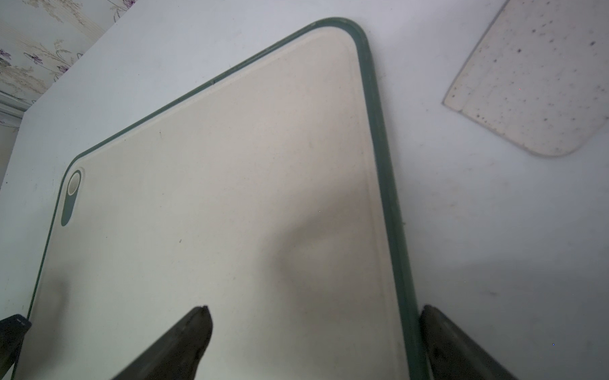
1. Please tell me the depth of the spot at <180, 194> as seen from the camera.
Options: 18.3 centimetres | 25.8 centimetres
18.3 centimetres
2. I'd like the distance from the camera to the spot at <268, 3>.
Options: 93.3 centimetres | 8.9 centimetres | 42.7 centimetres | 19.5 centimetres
19.5 centimetres
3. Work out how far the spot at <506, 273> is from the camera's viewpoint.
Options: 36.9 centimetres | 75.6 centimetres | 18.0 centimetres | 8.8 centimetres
8.8 centimetres
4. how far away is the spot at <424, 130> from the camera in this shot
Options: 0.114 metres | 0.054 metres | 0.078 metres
0.114 metres
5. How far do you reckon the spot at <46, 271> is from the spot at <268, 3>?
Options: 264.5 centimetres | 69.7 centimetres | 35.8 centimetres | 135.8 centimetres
35.8 centimetres
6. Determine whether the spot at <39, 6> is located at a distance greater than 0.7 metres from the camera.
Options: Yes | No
No
